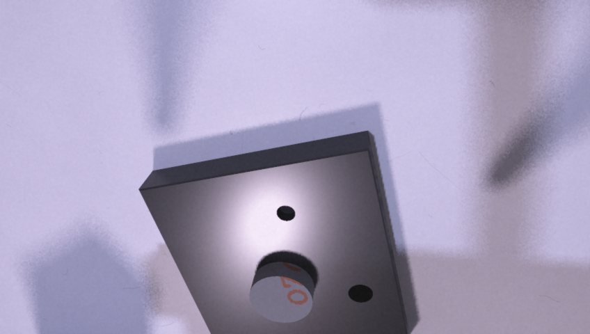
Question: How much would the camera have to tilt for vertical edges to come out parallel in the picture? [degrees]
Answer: 59

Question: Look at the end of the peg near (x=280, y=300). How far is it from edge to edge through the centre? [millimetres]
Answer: 22

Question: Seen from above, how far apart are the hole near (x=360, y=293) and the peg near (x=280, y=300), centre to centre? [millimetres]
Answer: 28

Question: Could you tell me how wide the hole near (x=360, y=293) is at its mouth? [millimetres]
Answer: 9

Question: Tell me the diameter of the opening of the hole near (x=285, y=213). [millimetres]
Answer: 6

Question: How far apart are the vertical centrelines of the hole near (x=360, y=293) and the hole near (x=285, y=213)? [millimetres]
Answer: 42

